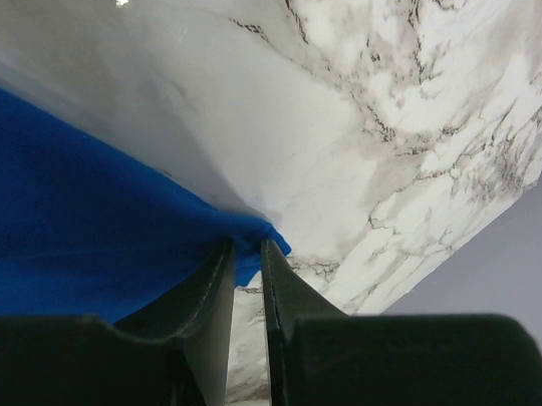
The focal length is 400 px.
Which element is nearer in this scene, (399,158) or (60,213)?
(60,213)

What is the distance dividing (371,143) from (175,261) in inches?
3.58

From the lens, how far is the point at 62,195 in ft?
0.33

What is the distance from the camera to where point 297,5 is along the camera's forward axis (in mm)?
98

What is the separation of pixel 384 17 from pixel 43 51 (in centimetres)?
9.4

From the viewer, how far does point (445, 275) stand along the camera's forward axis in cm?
41.7

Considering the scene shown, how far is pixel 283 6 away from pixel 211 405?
9.6cm

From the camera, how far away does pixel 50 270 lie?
0.12m

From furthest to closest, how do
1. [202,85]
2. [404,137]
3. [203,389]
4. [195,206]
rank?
1. [404,137]
2. [195,206]
3. [202,85]
4. [203,389]

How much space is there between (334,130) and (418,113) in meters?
0.05

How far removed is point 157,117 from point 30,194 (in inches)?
1.41

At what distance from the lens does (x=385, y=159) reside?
0.18m

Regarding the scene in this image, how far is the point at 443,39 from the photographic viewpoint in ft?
0.46

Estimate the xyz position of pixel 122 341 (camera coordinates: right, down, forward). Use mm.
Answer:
(-16, 15, 42)

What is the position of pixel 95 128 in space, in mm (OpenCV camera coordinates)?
(-41, -17, 91)

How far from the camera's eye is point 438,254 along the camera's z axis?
0.34 metres

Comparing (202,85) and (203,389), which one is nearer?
(203,389)

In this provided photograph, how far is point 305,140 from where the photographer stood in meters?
0.14

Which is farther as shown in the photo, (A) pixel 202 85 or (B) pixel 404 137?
(B) pixel 404 137

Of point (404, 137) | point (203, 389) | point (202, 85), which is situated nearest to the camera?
point (203, 389)

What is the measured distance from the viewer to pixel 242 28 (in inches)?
3.71

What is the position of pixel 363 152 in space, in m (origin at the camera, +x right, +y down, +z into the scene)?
(0.038, -0.021, 0.164)

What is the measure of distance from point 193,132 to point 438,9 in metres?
0.09
